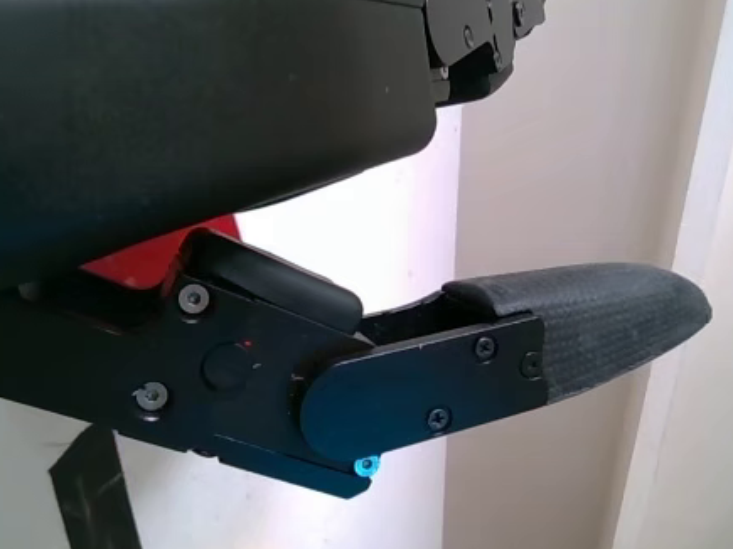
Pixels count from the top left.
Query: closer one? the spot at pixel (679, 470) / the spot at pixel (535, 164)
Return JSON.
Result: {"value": "spot at pixel (535, 164)"}
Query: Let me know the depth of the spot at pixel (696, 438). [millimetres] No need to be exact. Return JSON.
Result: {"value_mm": 732}
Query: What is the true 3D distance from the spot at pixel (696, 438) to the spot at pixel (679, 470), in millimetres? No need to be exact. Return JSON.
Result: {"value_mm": 50}
